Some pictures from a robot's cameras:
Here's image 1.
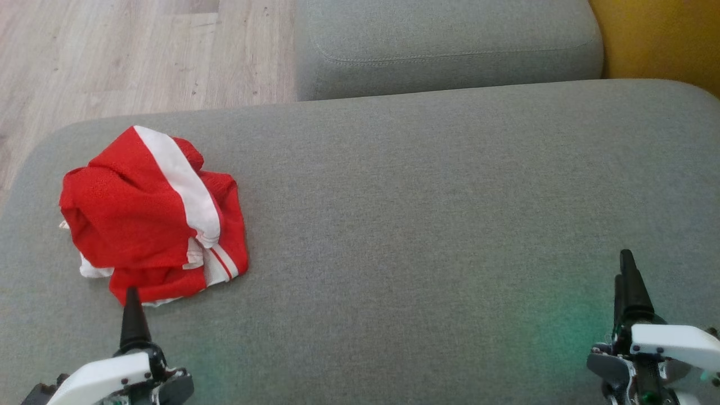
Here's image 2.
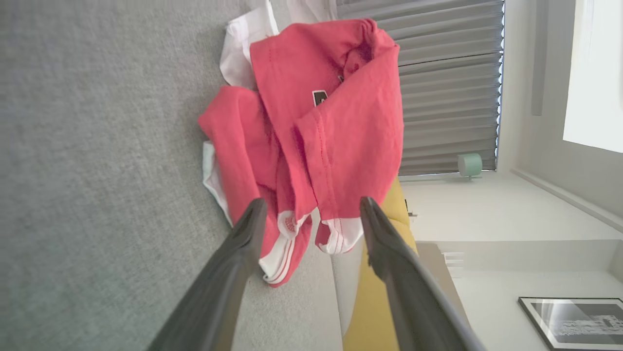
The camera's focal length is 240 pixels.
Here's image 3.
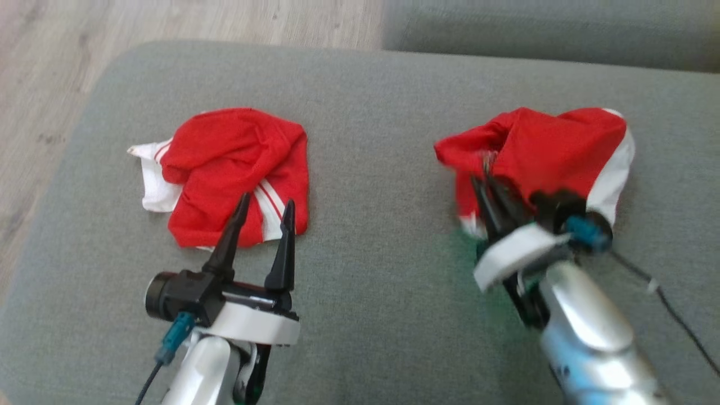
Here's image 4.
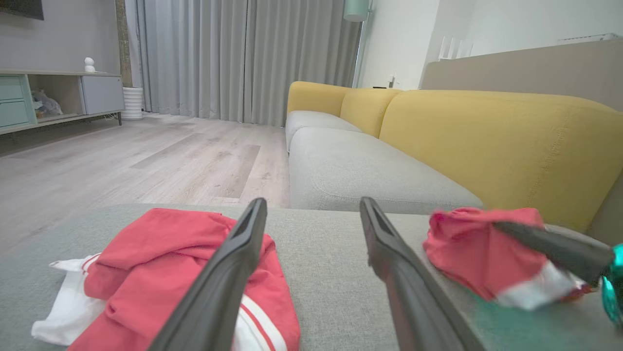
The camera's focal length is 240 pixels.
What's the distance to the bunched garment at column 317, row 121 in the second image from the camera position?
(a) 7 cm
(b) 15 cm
b
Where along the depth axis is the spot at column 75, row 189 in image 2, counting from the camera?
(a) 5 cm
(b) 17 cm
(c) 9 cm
c
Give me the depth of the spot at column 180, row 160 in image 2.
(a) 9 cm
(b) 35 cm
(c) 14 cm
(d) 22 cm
c
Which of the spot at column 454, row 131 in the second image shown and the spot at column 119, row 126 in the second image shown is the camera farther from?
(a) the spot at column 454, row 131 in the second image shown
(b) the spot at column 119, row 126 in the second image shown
a
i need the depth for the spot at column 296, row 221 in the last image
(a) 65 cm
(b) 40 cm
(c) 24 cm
b
